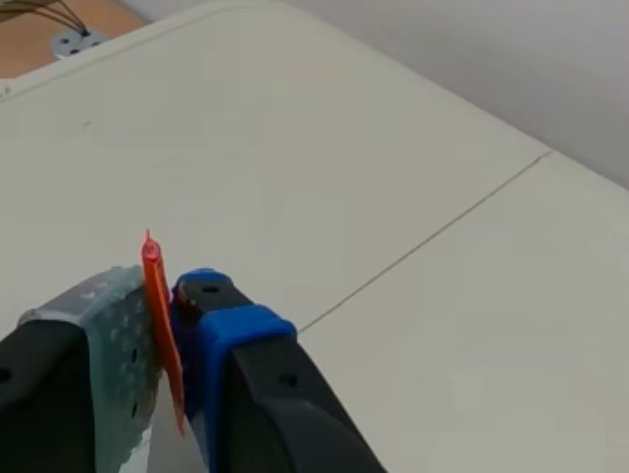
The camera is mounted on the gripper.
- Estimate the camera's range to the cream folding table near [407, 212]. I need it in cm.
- The cream folding table near [407, 212] sits about 39.9 cm away.
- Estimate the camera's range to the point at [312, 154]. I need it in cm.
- The point at [312, 154] sits about 42.8 cm away.
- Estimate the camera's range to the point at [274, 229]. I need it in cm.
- The point at [274, 229] sits about 38.1 cm away.
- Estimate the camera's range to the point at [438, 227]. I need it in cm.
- The point at [438, 227] sits about 39.2 cm away.
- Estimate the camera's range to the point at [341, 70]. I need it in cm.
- The point at [341, 70] sits about 49.2 cm away.
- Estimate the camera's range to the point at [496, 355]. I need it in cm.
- The point at [496, 355] sits about 33.7 cm away.
